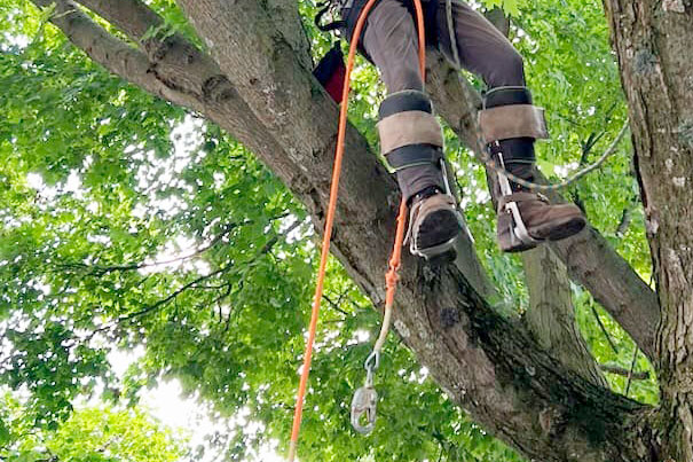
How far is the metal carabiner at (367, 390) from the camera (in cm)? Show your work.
Endpoints: (372, 351), (366, 434)
True size ≈ 22.4 cm
Size in the image = √((372 - 366)² + (434 - 351)²) = 83 px
Focal length ≈ 2050 px
Depth = focal length · true size / size in the image = 2050 · 22.4 / 83 = 553.3 cm
